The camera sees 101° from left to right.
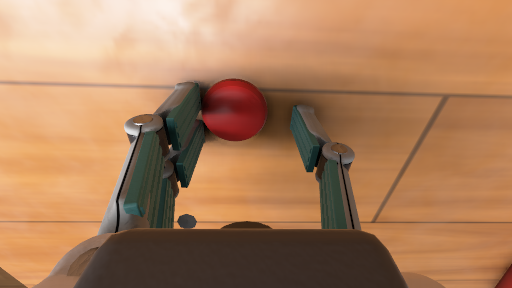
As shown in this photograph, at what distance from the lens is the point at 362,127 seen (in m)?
0.154

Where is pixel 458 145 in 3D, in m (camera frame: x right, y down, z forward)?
(0.159, 0.001, 0.166)

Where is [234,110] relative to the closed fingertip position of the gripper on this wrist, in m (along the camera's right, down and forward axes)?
(-0.008, -0.011, 0.000)

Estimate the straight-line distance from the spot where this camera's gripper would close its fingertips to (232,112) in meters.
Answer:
0.013

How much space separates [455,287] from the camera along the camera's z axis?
0.323 meters

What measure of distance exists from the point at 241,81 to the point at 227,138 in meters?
0.039

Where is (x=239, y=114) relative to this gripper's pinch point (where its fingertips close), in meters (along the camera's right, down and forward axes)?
(-0.005, -0.009, 0.002)

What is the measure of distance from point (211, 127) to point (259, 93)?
38 mm

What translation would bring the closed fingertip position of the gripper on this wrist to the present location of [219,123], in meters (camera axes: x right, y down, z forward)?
(-0.018, -0.003, 0.005)

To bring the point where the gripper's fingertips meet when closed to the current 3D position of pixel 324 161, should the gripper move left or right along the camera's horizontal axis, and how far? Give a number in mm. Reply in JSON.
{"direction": "right", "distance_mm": 38}

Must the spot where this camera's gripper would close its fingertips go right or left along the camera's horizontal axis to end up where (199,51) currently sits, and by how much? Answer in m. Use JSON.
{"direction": "left", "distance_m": 0.027}

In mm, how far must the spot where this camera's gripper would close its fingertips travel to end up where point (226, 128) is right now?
16

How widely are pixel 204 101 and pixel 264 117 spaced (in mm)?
39

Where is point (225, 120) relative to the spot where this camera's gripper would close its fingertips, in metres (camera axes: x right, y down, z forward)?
(-0.014, -0.005, 0.004)

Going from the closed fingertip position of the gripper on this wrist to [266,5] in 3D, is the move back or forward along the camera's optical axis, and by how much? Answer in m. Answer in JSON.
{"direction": "back", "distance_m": 0.022}

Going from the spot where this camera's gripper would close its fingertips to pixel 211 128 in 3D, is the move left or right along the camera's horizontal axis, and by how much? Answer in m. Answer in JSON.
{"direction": "left", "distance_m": 0.024}

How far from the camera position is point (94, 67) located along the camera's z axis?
0.125 m

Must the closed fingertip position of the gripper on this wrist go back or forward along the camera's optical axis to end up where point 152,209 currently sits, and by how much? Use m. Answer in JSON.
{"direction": "back", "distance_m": 0.067}

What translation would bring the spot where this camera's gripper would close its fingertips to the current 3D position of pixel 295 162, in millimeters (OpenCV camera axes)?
(38, 25, 39)

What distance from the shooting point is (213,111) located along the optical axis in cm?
13.3
